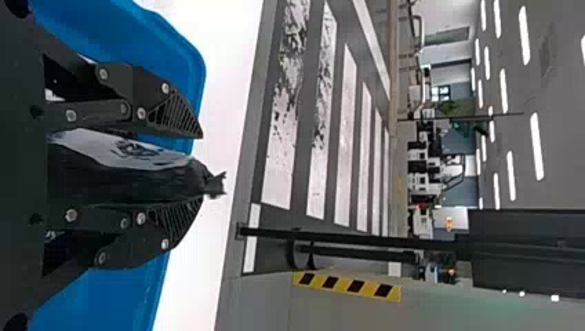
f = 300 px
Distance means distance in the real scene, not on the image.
Quick check: how far is pixel (356, 213) from pixel (371, 144)? 1.49 metres
Using depth, how far is pixel (272, 271) from pixel (229, 210)? 1.69 metres
Estimate the distance that separates pixel (519, 149) and pixel (97, 57). 8.06 metres
What distance separates pixel (519, 149) from the camera? 6.54 metres
How much more remote from the camera is pixel (356, 213) than pixel (272, 271)? 1.99 metres
